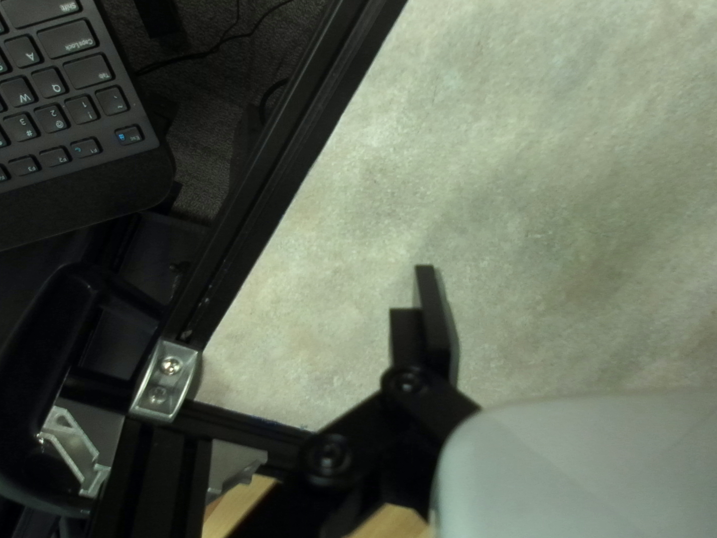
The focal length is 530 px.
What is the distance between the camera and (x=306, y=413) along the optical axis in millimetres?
277

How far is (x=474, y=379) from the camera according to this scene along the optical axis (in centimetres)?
28.5

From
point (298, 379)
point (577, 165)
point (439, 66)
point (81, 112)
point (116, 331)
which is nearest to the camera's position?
point (439, 66)

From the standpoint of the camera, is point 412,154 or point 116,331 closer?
point 412,154

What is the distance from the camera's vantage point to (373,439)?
0.100 m

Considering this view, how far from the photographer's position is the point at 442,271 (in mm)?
242

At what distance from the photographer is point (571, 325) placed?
275 mm

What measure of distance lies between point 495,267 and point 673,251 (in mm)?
93

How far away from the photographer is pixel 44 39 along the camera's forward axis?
0.305 meters

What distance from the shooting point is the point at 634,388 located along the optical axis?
313 millimetres

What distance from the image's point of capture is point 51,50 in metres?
0.308

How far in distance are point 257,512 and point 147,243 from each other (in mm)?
1054

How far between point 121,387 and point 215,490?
6.2 centimetres

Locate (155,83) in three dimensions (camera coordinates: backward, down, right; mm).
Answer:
(-991, -343, -376)

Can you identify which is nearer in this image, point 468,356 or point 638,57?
point 638,57

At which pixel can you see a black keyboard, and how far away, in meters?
(3,110), 0.321 meters

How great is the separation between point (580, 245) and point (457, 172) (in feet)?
0.252

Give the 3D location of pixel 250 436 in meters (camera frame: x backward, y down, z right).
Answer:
(-0.260, 0.082, -0.052)
